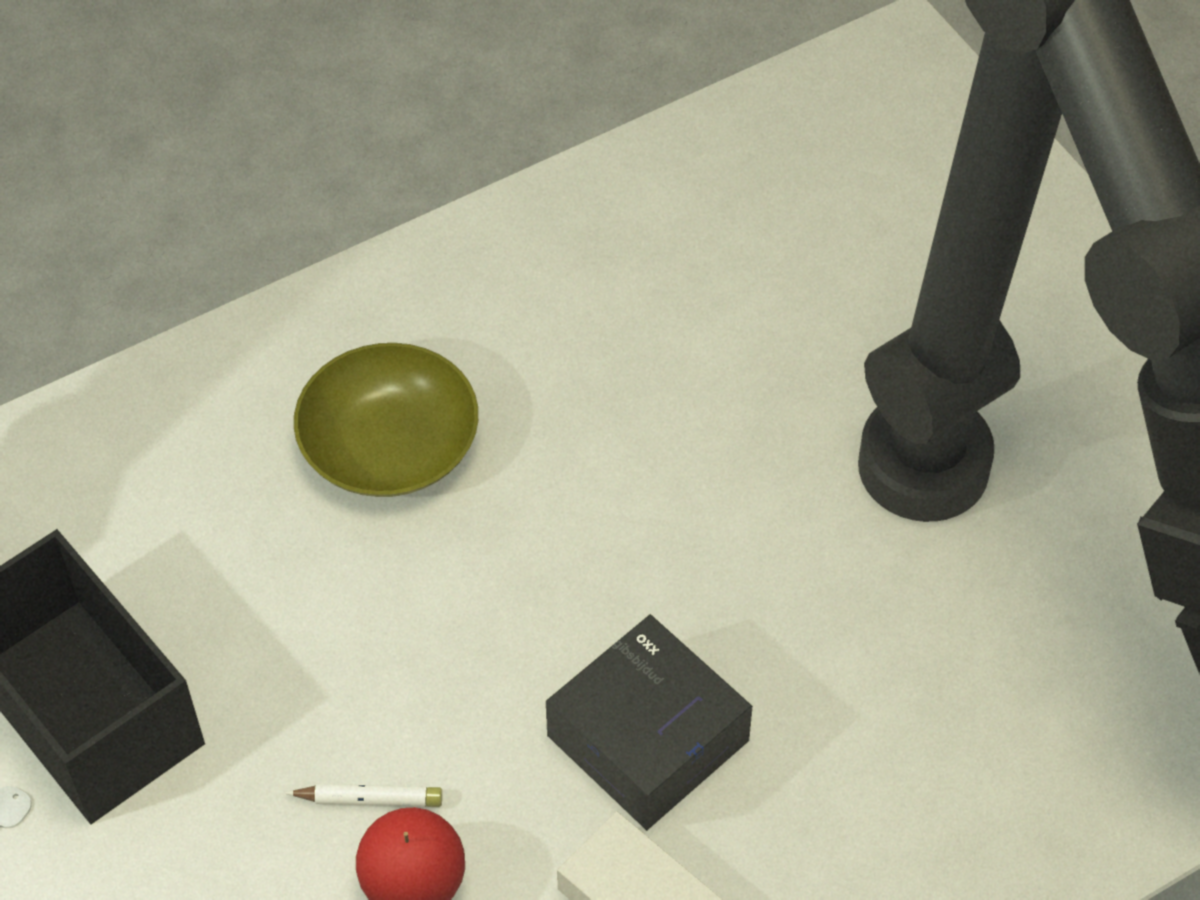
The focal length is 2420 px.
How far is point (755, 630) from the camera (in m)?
1.578
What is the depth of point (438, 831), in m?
1.439
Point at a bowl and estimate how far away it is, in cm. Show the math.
Pixel: (386, 419)
Opposite edges: (294, 419), (478, 419)
Span in pixels = 478 - 294 = 184 px
Actual span: about 12.5 cm
Depth = focal length * actual span / span in pixels = 2420 * 12.5 / 184 = 164.4 cm
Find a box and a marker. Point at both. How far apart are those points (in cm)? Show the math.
Box: at (648, 721), depth: about 148.7 cm
Marker: at (371, 795), depth: about 150.0 cm
Difference across the image: about 17.7 cm
Depth difference = 150.0 - 148.7 = 1.3 cm
Total distance = sqrt(difference across the image^2 + depth difference^2) = sqrt(17.7^2 + 1.3^2) = 17.7 cm
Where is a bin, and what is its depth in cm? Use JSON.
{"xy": [87, 681], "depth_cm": 155.6}
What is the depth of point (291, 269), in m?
2.804
